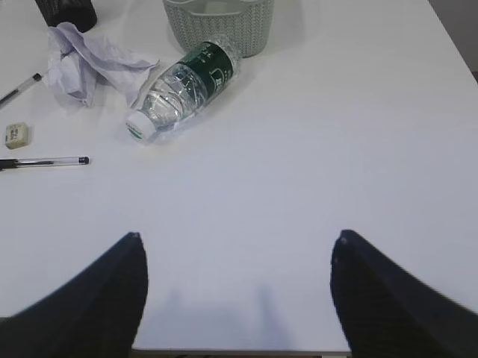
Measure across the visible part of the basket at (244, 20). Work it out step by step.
Real size: about 13.4 cm
Edges: (172, 28), (269, 28)
Size in pixels = 269 - 172 = 97 px
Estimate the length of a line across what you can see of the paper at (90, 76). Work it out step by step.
Real size: about 9.5 cm
Edges: (81, 102), (106, 38)
Size in pixels = sqrt((106 - 81)^2 + (102 - 38)^2) = 69 px
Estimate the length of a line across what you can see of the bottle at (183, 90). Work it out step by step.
Real size: about 5.8 cm
Edges: (167, 70), (199, 109)
Size in pixels = sqrt((199 - 167)^2 + (109 - 70)^2) = 50 px
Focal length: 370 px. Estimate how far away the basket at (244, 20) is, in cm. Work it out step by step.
Depth = focal length * real size / size in pixels = 370 * 13.4 / 97 = 51.1 cm
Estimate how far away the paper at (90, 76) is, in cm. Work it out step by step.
Depth = focal length * real size / size in pixels = 370 * 9.5 / 69 = 50.9 cm
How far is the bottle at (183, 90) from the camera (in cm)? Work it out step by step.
Depth = focal length * real size / size in pixels = 370 * 5.8 / 50 = 42.9 cm
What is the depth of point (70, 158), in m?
0.434
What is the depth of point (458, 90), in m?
0.467
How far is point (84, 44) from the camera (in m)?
0.470
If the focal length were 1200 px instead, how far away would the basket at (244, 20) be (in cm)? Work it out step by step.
Depth = focal length * real size / size in pixels = 1200 * 13.4 / 97 = 165.8 cm
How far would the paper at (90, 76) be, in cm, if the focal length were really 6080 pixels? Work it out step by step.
Depth = focal length * real size / size in pixels = 6080 * 9.5 / 69 = 837.1 cm
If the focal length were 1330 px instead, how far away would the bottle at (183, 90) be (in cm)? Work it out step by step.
Depth = focal length * real size / size in pixels = 1330 * 5.8 / 50 = 154.3 cm
